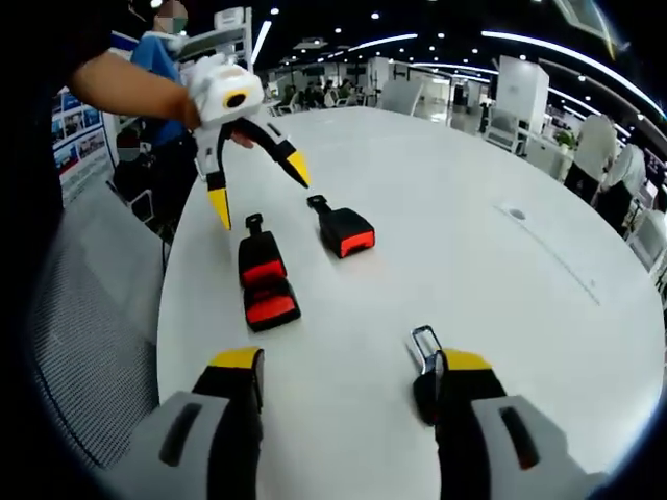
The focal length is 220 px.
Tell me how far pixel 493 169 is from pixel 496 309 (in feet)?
1.711

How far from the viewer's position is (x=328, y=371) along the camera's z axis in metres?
0.167

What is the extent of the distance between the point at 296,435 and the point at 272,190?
1.325 ft

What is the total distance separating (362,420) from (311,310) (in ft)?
0.378

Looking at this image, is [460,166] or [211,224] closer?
[211,224]

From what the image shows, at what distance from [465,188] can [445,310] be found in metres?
0.318

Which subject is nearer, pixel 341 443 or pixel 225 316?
pixel 341 443

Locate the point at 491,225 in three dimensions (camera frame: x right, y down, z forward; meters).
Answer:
(0.247, -0.050, 0.304)

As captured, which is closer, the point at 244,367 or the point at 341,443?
the point at 244,367

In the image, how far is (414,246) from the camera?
0.894 feet

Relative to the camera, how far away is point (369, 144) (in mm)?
617

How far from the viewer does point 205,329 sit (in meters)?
0.193

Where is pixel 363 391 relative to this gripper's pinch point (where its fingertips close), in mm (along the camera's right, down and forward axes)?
(13, 48, 27)

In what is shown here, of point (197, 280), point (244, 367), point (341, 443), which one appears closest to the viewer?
point (244, 367)

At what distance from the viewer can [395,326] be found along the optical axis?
0.195 metres

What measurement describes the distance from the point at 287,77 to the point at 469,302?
6.638 m

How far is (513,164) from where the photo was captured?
578mm

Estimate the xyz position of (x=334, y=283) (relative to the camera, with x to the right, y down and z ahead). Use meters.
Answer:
(-0.009, 0.031, 0.235)

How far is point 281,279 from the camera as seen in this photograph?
0.218 meters

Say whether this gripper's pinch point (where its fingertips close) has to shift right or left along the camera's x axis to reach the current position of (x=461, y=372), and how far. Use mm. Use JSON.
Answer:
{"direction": "right", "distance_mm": 49}

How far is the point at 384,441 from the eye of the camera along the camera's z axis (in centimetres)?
12.0

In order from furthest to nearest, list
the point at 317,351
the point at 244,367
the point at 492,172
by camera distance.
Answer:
the point at 492,172
the point at 317,351
the point at 244,367

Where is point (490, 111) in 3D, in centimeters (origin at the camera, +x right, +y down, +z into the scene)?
(193.1, -187.6, 192.8)

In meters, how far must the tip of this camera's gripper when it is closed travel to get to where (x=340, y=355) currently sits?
0.058

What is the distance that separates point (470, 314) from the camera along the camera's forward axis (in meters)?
0.196

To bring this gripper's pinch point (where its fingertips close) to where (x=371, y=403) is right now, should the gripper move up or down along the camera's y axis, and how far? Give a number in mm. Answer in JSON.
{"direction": "down", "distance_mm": 56}

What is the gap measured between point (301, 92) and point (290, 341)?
6.428 metres
